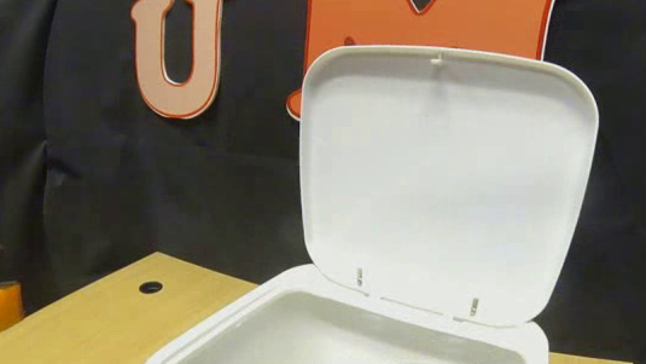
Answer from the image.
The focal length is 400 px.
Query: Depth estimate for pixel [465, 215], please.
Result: It's roughly 227 millimetres from the lens.
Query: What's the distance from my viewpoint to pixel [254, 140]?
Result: Its depth is about 605 millimetres.
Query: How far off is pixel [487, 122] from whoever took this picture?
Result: Maybe 207 millimetres.
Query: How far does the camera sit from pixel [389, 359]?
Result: About 271 millimetres.
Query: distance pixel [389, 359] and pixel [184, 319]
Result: About 483 millimetres.
